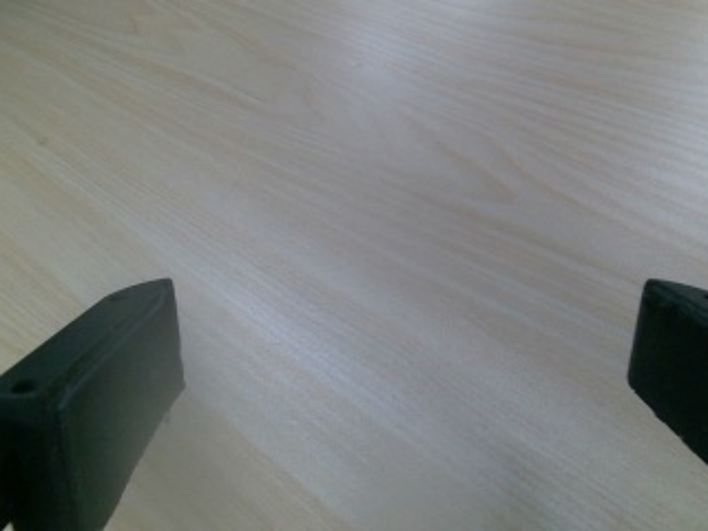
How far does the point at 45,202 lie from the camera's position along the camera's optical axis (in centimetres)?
20.9

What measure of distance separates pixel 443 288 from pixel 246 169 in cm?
10.2

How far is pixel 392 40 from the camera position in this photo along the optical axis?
258 mm

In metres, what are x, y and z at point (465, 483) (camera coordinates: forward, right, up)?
(0.135, 0.032, -0.062)

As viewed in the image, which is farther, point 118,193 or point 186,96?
point 186,96

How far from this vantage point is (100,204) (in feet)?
0.674

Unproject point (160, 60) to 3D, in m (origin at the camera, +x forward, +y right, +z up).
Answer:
(0.262, -0.106, 0.112)

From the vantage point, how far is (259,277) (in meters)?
0.179

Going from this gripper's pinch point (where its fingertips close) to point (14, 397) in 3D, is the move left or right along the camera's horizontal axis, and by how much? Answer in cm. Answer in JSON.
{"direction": "left", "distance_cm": 5.1}

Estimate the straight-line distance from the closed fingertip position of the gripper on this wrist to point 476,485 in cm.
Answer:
6.5

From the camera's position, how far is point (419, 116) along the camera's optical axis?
22.3 cm

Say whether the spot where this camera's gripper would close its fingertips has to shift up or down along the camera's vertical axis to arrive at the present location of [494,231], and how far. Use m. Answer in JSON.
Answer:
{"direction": "up", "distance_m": 0.020}

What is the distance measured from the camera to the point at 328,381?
0.508ft

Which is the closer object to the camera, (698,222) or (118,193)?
(698,222)

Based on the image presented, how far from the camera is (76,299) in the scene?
180 mm

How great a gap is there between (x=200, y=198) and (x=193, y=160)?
24mm

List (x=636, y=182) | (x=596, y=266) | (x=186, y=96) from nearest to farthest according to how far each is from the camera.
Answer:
(x=596, y=266) < (x=636, y=182) < (x=186, y=96)

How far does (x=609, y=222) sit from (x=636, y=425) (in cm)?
7.8

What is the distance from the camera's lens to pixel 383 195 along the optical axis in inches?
7.74

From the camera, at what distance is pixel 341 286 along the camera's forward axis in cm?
17.4

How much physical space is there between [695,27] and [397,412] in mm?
256

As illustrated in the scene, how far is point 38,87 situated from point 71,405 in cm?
26.3

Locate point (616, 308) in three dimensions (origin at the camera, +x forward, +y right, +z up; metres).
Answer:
(0.162, 0.089, -0.015)

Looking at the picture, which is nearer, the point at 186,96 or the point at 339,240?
the point at 339,240

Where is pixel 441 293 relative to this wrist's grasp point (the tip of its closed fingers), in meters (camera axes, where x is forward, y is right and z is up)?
(0.058, 0.021, -0.003)

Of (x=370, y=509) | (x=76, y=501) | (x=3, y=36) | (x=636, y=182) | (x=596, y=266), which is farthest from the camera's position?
(x=3, y=36)

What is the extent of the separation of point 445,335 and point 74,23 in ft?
0.966
